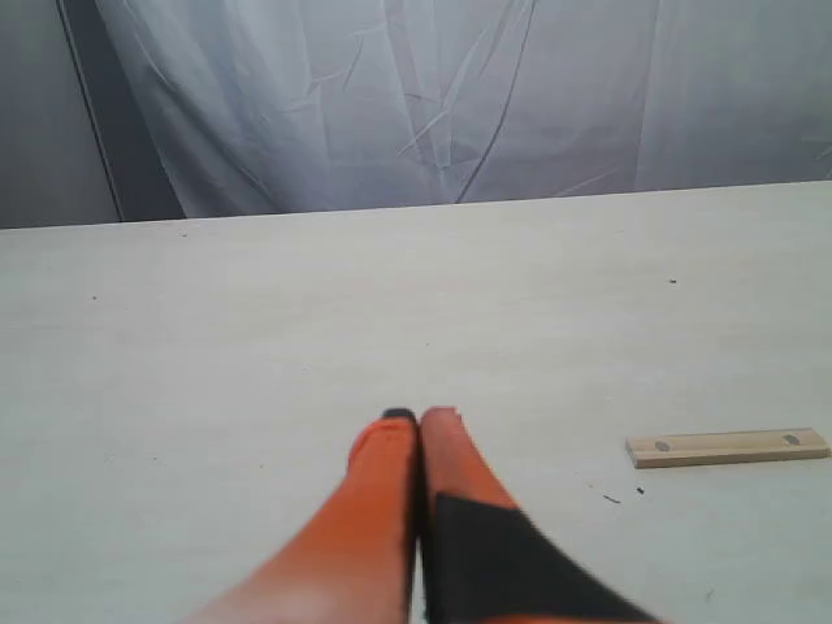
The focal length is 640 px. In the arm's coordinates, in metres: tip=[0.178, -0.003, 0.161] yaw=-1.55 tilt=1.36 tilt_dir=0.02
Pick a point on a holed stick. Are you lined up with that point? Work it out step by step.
Holed stick: at (727, 447)
Spot straight below the gripper: below the image
Offset right in the image ≈ 0.177 m
Offset up in the image ≈ 0.176 m
Image right, in the arm's axes = (cos(yaw), sin(yaw)) = (cos(-1.55), sin(-1.55)) = (0.021, -1.000)
Image up, in the arm's axes = (-sin(yaw), cos(yaw)) = (1.000, 0.021)
Move = offset right × image right + offset up × image up = 0.177 × (0.021, -1.000) + 0.176 × (1.000, 0.021) = (0.180, -0.173) m
New position = tip + move = (0.178, -0.003) + (0.180, -0.173) = (0.358, -0.176) m
Length of the move = √(0.180² + (-0.173)²) = 0.250 m
Lined up (within 0.02 m)? 0.250 ≥ 0.02, so no
